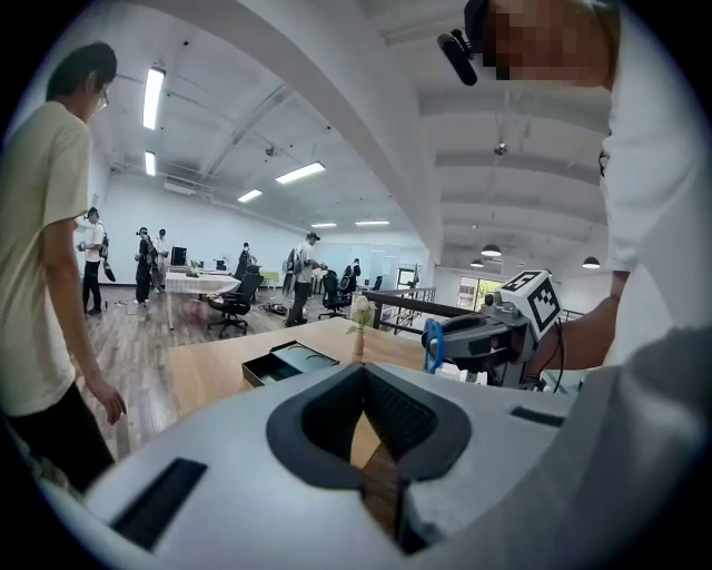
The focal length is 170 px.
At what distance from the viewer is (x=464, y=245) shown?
511.2 centimetres

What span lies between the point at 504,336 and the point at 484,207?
5488 millimetres

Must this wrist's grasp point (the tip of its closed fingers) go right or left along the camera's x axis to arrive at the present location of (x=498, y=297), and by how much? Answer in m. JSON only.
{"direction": "right", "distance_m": 0.200}

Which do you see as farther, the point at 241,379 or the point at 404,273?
the point at 404,273

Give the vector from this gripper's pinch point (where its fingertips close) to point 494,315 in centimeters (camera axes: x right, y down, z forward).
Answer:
(18.7, -0.6, 8.8)

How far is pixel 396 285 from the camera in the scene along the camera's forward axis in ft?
17.174

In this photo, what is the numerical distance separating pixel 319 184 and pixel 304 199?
1.337m

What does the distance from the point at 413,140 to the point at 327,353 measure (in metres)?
2.545

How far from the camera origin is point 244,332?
2.231 metres

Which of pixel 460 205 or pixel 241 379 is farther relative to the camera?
pixel 460 205

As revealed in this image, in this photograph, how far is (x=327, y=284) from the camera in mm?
3391

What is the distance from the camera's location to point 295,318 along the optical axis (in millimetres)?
3106

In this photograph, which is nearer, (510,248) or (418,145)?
(418,145)

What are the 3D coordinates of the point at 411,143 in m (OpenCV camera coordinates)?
(0.665, -1.721, 1.676)

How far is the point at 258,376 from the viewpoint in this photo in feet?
1.684

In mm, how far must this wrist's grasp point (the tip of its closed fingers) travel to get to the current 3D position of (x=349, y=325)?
1204

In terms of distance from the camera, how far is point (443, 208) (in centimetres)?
453.1

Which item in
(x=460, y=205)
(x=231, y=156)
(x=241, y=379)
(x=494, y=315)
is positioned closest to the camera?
(x=494, y=315)

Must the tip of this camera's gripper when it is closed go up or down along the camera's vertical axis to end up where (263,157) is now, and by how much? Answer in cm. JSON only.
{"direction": "up", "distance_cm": 297.4}

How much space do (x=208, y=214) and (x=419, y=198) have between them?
18.843 feet

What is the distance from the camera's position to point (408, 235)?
531.7 cm

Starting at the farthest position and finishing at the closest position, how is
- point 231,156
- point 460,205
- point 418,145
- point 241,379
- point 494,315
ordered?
1. point 460,205
2. point 231,156
3. point 418,145
4. point 241,379
5. point 494,315

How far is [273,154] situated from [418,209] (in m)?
2.406

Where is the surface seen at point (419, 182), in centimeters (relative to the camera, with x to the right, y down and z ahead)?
(93.9, -150.2, 221.7)

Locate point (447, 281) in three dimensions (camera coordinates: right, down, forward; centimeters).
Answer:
(293.1, -3.5, 506.2)

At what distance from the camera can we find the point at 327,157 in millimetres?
3199

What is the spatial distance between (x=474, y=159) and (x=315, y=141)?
123.95 inches
